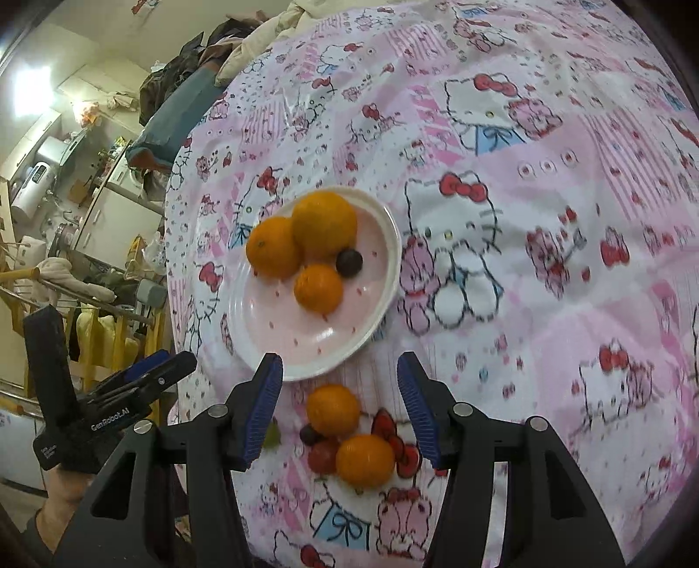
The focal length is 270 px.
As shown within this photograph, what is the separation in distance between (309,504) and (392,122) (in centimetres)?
40.1

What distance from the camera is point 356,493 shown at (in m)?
0.17

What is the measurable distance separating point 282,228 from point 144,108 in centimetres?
87.0

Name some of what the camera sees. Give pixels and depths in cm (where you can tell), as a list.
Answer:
- plate (385,280)
- dark grape (348,262): 23.6 cm

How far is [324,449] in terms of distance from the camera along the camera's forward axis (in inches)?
7.36

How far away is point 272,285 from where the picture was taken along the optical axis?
295mm

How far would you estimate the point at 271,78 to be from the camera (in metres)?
0.46

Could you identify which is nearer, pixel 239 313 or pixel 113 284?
pixel 239 313

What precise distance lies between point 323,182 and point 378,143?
0.253 ft

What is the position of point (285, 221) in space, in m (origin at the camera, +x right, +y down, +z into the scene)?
(-0.054, -0.070, 0.262)

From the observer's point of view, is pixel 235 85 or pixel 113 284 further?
pixel 113 284

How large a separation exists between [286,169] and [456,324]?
0.953 ft

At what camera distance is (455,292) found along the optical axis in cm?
17.7

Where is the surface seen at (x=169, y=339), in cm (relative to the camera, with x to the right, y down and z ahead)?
(-96.5, 27.5, 129.8)

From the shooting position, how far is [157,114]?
0.41m

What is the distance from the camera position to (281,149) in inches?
14.74

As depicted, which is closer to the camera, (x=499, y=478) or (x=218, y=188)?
(x=499, y=478)

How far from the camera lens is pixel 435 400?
82 mm
